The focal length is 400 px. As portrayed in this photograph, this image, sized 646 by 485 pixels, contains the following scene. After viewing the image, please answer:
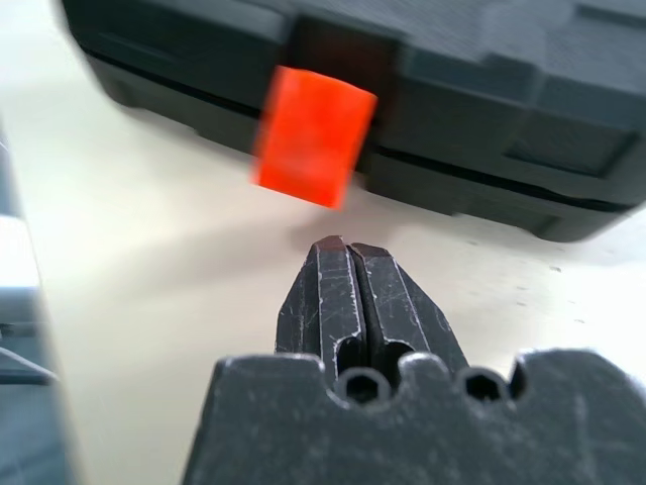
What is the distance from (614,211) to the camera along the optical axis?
0.454 feet

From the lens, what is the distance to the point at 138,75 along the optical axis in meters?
0.15

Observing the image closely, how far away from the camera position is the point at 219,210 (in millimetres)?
162

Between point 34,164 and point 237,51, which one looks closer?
point 237,51

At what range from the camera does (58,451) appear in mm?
115

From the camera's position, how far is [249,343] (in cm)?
13.6

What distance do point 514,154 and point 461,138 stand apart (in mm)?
18

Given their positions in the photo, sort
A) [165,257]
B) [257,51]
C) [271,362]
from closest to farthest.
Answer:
1. [271,362]
2. [257,51]
3. [165,257]

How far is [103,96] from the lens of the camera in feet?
0.61

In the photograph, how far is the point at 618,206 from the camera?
137 mm

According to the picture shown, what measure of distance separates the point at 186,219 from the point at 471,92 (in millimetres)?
112

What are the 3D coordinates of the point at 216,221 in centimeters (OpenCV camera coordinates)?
(-4.1, -0.7, 15.9)

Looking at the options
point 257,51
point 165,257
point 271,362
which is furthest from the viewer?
point 165,257

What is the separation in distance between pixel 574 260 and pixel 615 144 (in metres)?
0.07

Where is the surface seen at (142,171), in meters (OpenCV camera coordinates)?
(-0.075, -0.029, 0.168)

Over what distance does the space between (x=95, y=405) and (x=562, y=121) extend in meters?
0.17

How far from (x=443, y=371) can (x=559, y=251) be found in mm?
147

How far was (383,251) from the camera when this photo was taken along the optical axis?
88 mm

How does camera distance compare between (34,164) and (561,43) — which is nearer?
(561,43)

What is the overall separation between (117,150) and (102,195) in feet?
0.08

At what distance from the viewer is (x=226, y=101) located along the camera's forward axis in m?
0.14

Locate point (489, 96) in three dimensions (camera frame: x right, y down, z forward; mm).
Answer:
(49, -41, 114)

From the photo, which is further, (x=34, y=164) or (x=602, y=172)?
(x=34, y=164)
